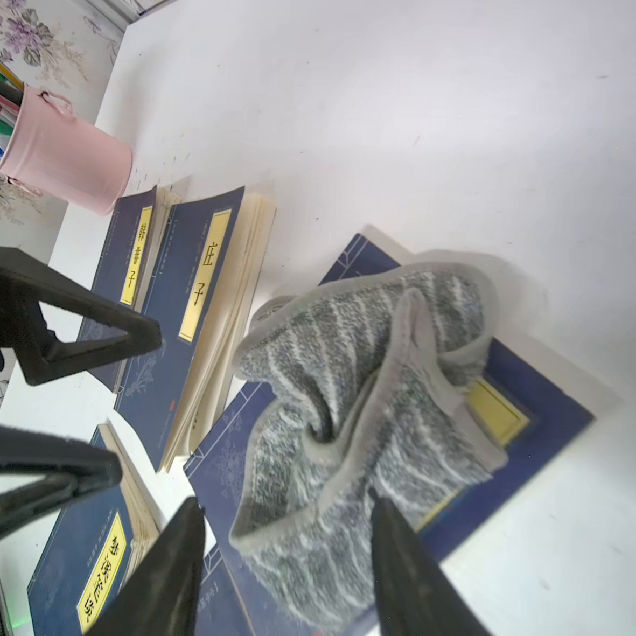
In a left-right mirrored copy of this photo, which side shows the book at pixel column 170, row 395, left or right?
right
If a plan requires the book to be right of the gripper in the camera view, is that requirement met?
no
